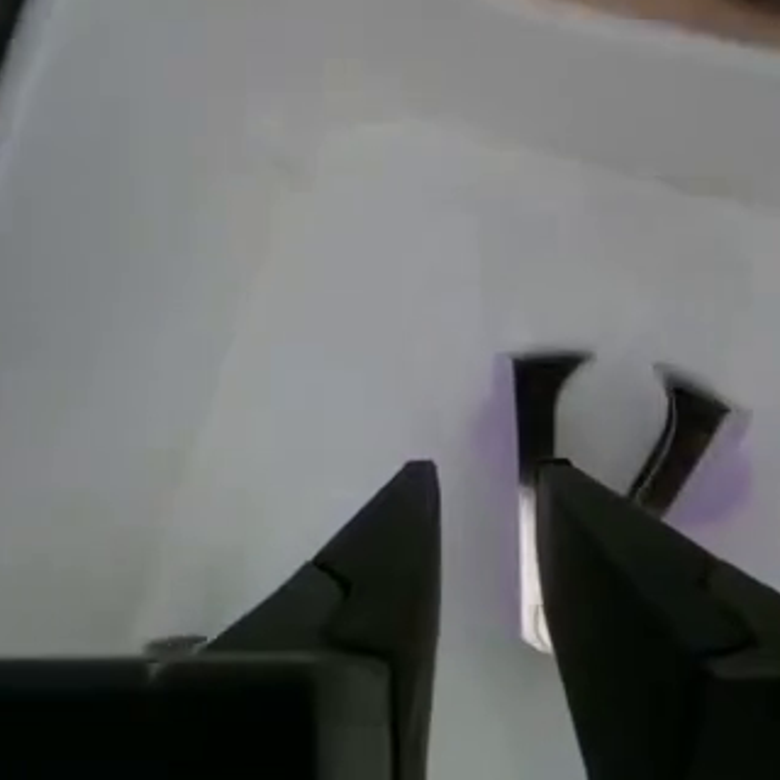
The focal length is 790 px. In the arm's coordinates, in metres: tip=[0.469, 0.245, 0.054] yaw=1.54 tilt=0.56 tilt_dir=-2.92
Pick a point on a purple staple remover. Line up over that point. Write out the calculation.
Purple staple remover: pixel (686, 435)
Where the gripper would land: (498, 491)
Error right in the picture ≈ 0.037 m
Error up in the picture ≈ 0.011 m
Picture right, in the arm's axes = (cos(yaw), sin(yaw)) = (cos(1.54), sin(1.54)) = (0.031, 1.000)
Picture up, in the arm's axes = (-sin(yaw), cos(yaw)) = (-1.000, 0.031)
Move = error right * picture right + error up * picture up = 0.037 * (0.031, 1.000) + 0.011 * (-1.000, 0.031) = (-0.010, 0.037) m
Goal = tip + move = (0.469, 0.245) + (-0.010, 0.037) = (0.459, 0.282) m
Length of the move = sqrt((-0.010)^2 + 0.037^2) = 0.038 m
Lined up to begin with (within 0.02 m)? 0.038 >= 0.02, so no
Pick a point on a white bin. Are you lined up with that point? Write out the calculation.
White bin: pixel (235, 269)
Where the gripper would land: (498, 491)
Error right in the picture ≈ -0.054 m
Error up in the picture ≈ 0.046 m
Picture right, in the arm's axes = (cos(yaw), sin(yaw)) = (cos(1.54), sin(1.54)) = (0.031, 1.000)
Picture up, in the arm's axes = (-sin(yaw), cos(yaw)) = (-1.000, 0.031)
Move = error right * picture right + error up * picture up = -0.054 * (0.031, 1.000) + 0.046 * (-1.000, 0.031) = (-0.048, -0.053) m
Goal = tip + move = (0.469, 0.245) + (-0.048, -0.053) = (0.421, 0.192) m
Length of the move = sqrt((-0.048)^2 + (-0.053)^2) = 0.072 m
Lined up (within 0.02 m)? 0.072 >= 0.02, so no
